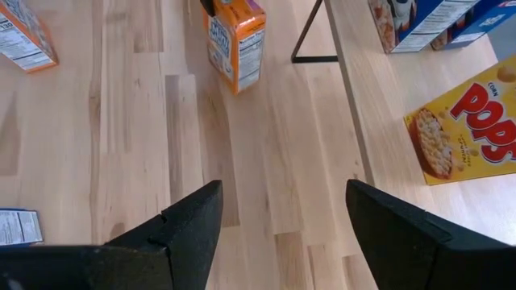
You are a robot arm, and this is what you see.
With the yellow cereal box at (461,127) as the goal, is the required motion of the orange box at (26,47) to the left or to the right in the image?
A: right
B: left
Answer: A
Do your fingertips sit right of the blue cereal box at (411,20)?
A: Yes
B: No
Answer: B
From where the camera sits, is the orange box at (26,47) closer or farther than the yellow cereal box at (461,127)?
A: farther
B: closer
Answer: A
